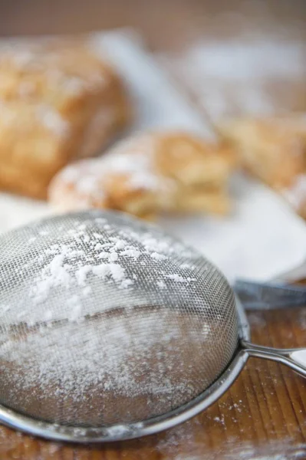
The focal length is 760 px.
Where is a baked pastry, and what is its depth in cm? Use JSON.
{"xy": [149, 178], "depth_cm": 32.7}
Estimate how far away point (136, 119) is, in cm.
39.4
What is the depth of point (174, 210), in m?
0.34
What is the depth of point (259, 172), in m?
0.36
